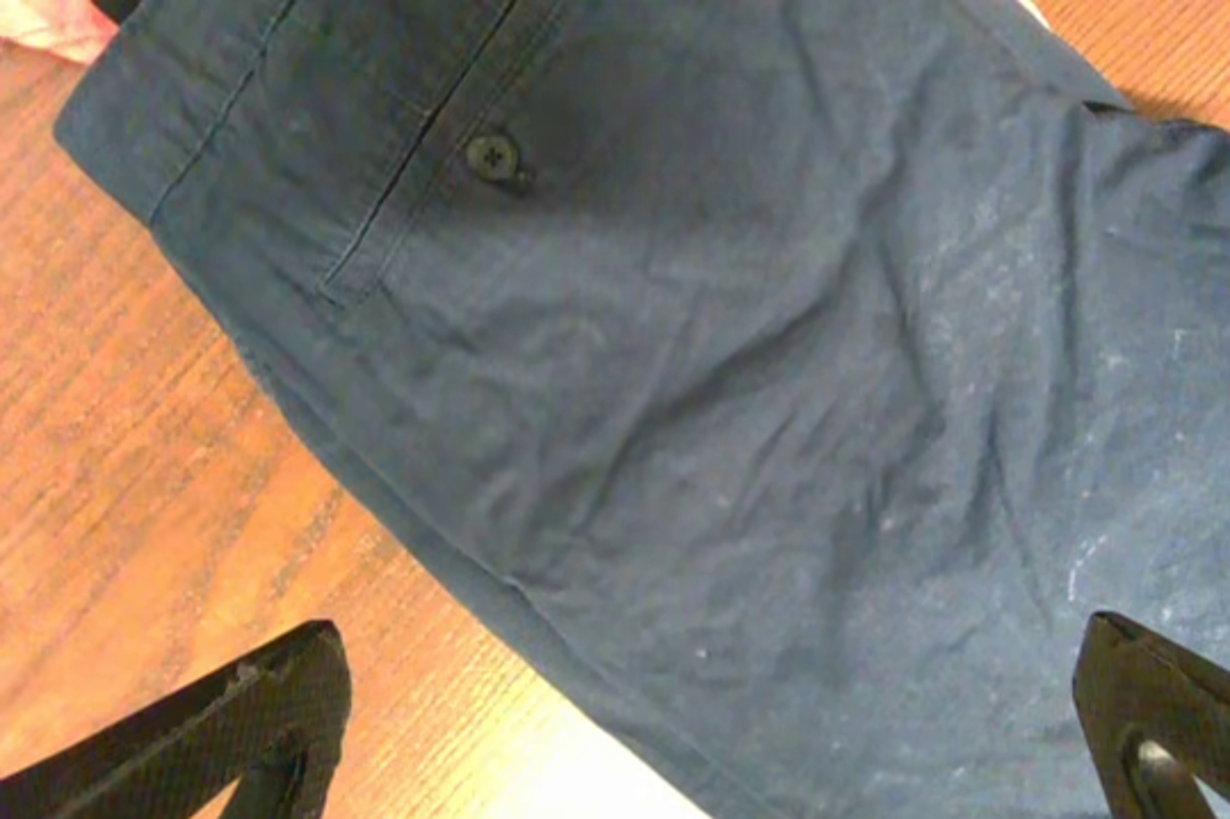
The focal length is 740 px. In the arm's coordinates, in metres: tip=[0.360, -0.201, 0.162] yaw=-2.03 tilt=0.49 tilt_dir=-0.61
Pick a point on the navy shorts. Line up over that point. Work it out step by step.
Navy shorts: pixel (783, 411)
Where the gripper would land: (669, 537)
Offset right in the picture ~ 0.037 m
Offset up in the picture ~ 0.042 m
Picture right, in the arm's axes = (cos(yaw), sin(yaw)) = (cos(-2.03), sin(-2.03)) = (-0.443, -0.896)
Picture up, in the arm's axes = (-sin(yaw), cos(yaw)) = (0.896, -0.443)
Move = offset right * picture right + offset up * picture up = 0.037 * (-0.443, -0.896) + 0.042 * (0.896, -0.443) = (0.021, -0.052) m
Target = tip + move = (0.360, -0.201) + (0.021, -0.052) = (0.381, -0.253) m
Length of the move = sqrt(0.021**2 + (-0.052)**2) = 0.056 m
Lined up already (within 0.02 m)? 0.056 >= 0.02, so no
